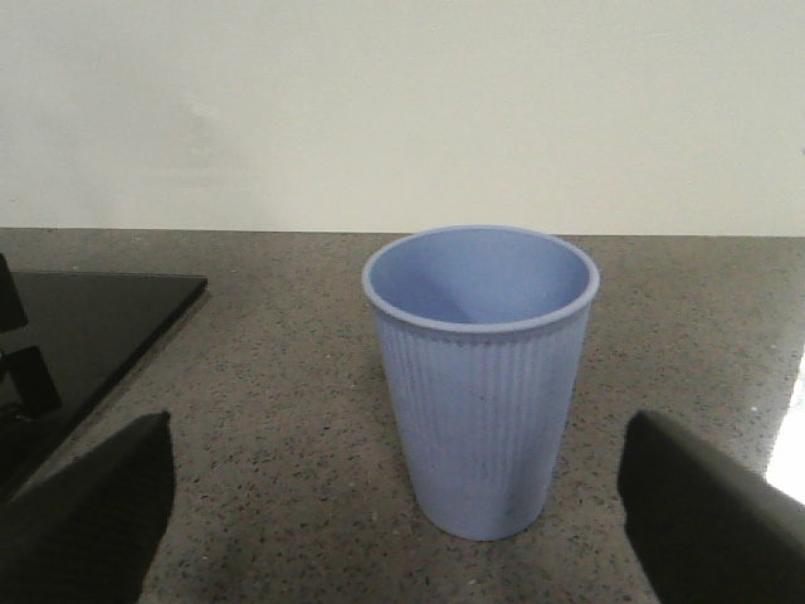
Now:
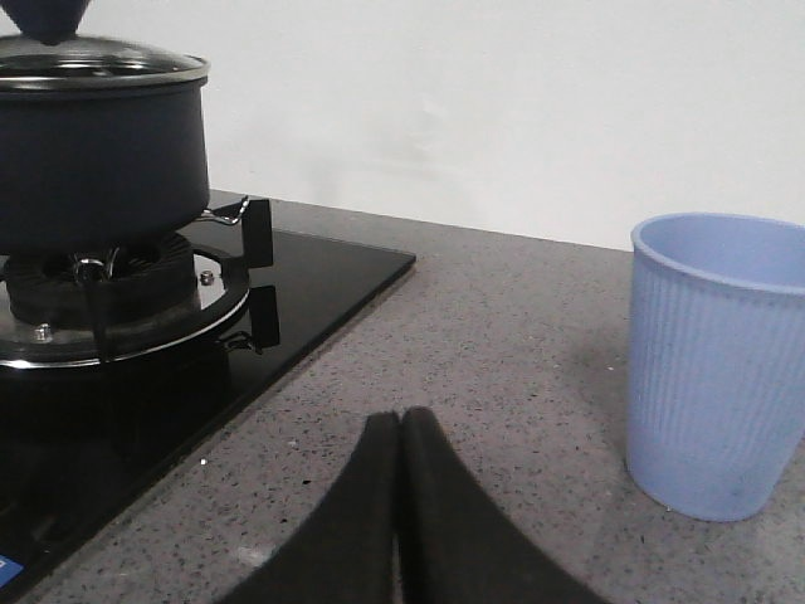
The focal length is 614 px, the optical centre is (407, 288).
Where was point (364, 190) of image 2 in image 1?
[146, 206]
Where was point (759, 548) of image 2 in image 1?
[537, 559]
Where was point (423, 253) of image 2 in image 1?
[217, 271]
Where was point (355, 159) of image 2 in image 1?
[127, 173]
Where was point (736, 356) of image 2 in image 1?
[471, 394]
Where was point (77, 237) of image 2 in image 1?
out of view
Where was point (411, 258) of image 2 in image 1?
[201, 282]
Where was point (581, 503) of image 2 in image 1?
[367, 553]
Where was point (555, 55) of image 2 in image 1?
[319, 42]
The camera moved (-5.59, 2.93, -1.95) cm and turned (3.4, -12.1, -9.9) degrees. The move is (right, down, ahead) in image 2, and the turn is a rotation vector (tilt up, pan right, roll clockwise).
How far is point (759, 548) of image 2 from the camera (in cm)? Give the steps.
In image 1: (537, 559)
Lens distortion: small
Corrected for the turn = (537, 559) rotated by (-3.4, 12.1, 9.9) degrees = (628, 655)
Parallax in x = 628 − 759 = -131 px
Pixels from centre = 628 − 407 = 221 px
Depth = (focal length × move right − pixels from centre × move ahead) / parallax = (614 × (-5.59) − 221 × (-1.95)) / (-131) = (-3432.26 − (-430.95)) / (-131) = -3001.31 / (-131) = 22.9 cm
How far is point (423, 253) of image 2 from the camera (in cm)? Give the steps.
In image 1: (217, 271)
Lens distortion: small
Corrected for the turn = (217, 271) rotated by (-3.4, 12.1, 9.9) degrees = (354, 287)
Parallax in x = 354 − 423 = -69 px
Pixels from centre = 354 − 407 = -53 px
Depth = (focal length × move right − pixels from centre × move ahead) / parallax = (614 × (-5.59) − (-53) × (-1.95)) / (-69) = (-3432.26 − 103.35) / (-69) = -3535.61 / (-69) = 51.2 cm
